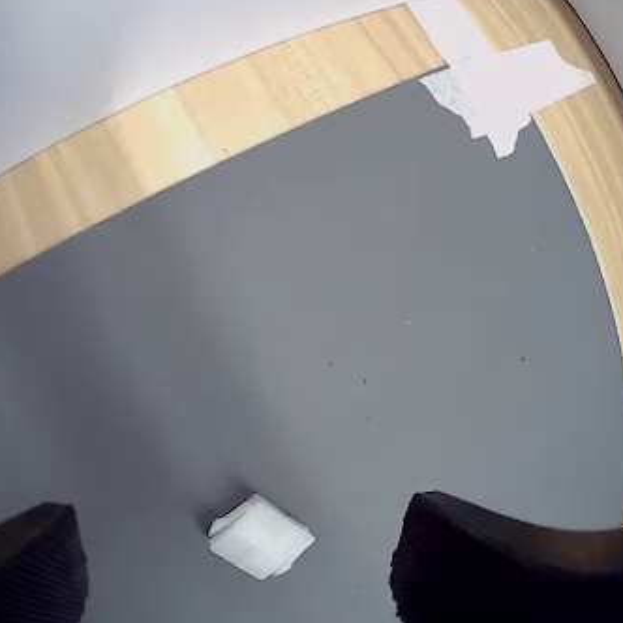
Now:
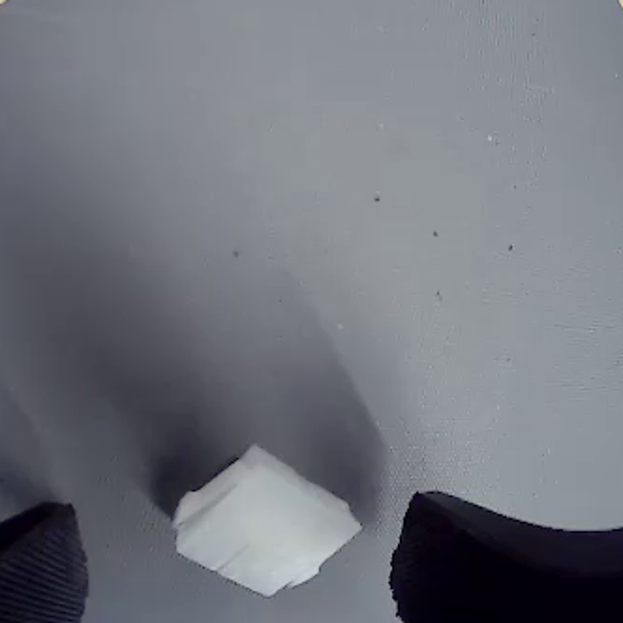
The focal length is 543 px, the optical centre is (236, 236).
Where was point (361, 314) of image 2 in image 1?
[317, 425]
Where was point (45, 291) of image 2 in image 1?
[140, 409]
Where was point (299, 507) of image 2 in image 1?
[279, 526]
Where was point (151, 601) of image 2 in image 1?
[185, 591]
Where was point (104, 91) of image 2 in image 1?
[175, 297]
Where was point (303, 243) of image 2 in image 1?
[286, 388]
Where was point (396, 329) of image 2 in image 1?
[338, 434]
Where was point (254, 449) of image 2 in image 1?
[255, 495]
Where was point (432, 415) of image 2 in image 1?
[360, 481]
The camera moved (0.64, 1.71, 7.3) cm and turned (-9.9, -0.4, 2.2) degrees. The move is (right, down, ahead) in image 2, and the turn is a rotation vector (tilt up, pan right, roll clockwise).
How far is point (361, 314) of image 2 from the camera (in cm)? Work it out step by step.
Same point in image 1: (317, 425)
Lens distortion: too large to triangulate
Estimated depth ≈ 9.1 cm
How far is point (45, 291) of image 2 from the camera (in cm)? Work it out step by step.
Same point in image 1: (140, 409)
Lens distortion: too large to triangulate
Estimated depth ≈ 8.8 cm
